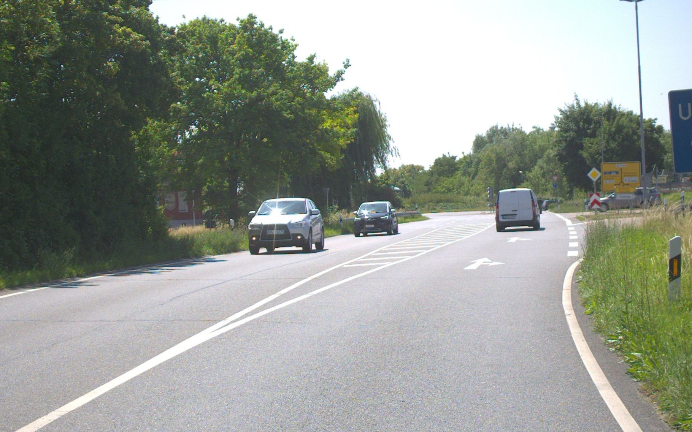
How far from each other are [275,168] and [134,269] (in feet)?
135

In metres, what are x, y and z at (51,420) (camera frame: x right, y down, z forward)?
(-1.96, 1.35, 8.70)

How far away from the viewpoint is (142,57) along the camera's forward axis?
104ft

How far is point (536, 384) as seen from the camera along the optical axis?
10218mm

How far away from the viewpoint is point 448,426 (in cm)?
852

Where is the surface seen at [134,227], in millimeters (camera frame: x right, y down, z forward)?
(-5577, 311, 34304)

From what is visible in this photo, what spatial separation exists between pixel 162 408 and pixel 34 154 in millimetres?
24139

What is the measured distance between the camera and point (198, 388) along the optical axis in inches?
400

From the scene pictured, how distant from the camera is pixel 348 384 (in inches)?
407

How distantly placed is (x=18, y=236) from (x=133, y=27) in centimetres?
730

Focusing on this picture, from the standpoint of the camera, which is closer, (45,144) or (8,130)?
(8,130)

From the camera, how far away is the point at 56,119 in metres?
29.1

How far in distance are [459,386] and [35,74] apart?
18.8 metres

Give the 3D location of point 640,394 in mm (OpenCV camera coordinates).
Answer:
(2214, 1333, 9794)

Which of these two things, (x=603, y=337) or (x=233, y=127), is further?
(x=233, y=127)

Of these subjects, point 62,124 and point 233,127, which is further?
point 233,127

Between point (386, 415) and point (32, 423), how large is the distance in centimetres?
236

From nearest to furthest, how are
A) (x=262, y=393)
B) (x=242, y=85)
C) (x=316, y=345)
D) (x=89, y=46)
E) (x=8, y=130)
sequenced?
(x=262, y=393), (x=316, y=345), (x=8, y=130), (x=89, y=46), (x=242, y=85)

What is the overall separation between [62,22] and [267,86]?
3900 cm

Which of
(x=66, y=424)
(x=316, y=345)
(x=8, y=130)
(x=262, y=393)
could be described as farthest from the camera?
(x=8, y=130)

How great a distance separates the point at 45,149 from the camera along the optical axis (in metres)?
28.5

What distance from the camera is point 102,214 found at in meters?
32.1

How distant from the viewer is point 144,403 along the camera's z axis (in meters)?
9.38
